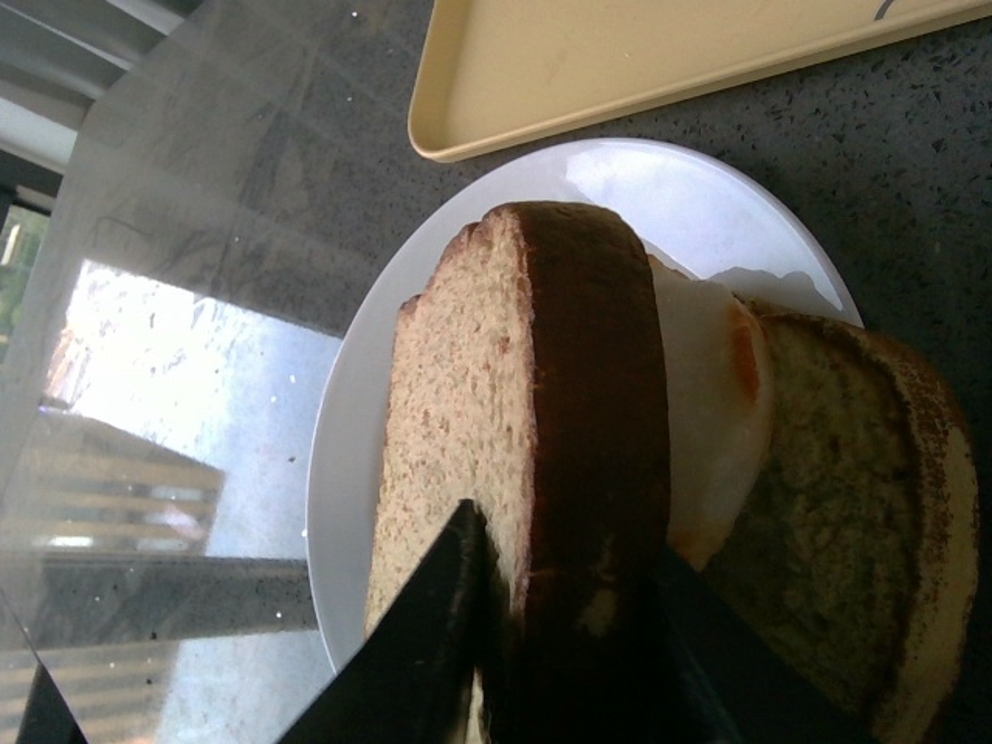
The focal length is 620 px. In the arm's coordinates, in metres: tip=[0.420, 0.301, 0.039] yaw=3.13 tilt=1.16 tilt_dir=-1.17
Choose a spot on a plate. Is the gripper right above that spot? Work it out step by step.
Plate: pixel (710, 223)
Where the gripper would land: (545, 517)
Error right in the image ≈ 0.020 m
Error up in the image ≈ 0.082 m
Image right, in the arm's axes = (cos(yaw), sin(yaw)) = (cos(3.13), sin(3.13)) = (-1.000, 0.012)
Image up, in the arm's axes = (-sin(yaw), cos(yaw)) = (-0.012, -1.000)
Move = error right * image right + error up * image up = 0.020 * (-1.000, 0.012) + 0.082 * (-0.012, -1.000) = (-0.021, -0.082) m
Goal = tip + move = (0.420, 0.301) + (-0.021, -0.082) = (0.399, 0.219) m
Distance to move = sqrt((-0.021)^2 + (-0.082)^2) = 0.085 m
Lined up (within 0.02 m)? 0.085 >= 0.02, so no
